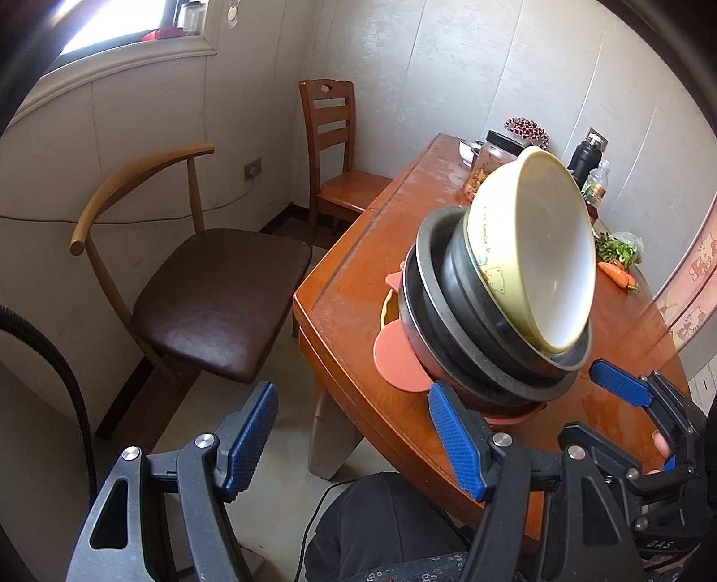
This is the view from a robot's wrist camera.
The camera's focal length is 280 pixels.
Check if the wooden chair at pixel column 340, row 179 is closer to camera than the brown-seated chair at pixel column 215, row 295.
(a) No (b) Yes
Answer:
(a)
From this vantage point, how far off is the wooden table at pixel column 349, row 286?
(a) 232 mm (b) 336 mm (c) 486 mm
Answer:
(a)
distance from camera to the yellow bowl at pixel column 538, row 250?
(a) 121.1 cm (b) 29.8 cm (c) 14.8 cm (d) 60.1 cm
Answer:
(c)
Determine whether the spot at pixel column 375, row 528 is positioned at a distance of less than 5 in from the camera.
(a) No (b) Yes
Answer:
(a)
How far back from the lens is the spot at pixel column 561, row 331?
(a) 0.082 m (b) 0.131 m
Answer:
(b)
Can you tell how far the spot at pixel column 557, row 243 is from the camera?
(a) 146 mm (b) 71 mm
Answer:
(a)
